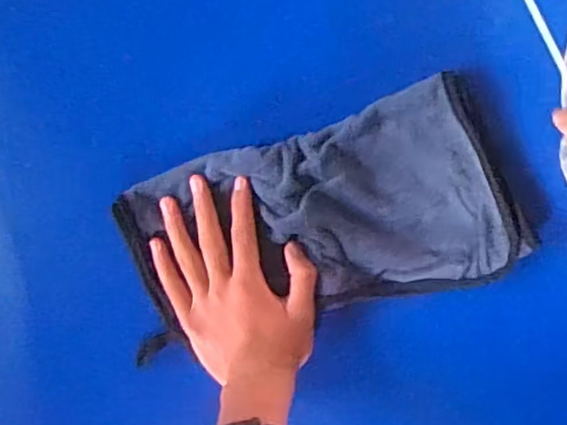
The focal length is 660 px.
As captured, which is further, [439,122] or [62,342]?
[62,342]

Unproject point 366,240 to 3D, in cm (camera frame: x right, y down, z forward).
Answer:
(6.8, 2.3, 54.3)

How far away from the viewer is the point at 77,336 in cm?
70.2

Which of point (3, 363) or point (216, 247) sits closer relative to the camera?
point (216, 247)

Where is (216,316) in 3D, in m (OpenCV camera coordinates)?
(-0.056, 0.087, 0.556)

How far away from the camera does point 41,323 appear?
0.685 metres

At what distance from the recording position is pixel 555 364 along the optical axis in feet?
1.889

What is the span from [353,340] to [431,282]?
0.086 meters

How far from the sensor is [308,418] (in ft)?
1.899

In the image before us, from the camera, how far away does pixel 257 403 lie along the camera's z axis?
0.522 metres

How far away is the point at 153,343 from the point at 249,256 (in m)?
0.125

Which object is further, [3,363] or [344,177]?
[3,363]

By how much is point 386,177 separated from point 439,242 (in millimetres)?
68

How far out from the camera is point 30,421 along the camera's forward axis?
28.02 inches

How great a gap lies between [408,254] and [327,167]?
0.099m

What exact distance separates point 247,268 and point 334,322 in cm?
9.2

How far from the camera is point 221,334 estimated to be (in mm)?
558

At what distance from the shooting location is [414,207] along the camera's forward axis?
536 mm

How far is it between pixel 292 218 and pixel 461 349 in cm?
19.4

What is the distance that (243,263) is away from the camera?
54.4 centimetres

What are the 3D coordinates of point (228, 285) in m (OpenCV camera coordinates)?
(-0.046, 0.061, 0.551)
